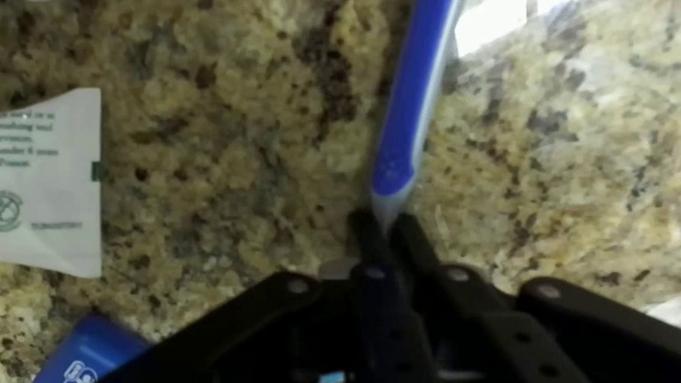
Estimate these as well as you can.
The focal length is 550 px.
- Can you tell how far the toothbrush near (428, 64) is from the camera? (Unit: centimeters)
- Around 14.4 cm
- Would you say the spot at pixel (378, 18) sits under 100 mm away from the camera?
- No
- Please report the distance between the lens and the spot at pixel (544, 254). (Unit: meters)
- Around 0.179 m
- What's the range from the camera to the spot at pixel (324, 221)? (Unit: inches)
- Around 6.8 in
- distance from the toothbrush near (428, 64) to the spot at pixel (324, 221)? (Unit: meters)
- Around 0.058 m
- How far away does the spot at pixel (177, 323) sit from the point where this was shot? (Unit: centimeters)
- Around 19.1 cm
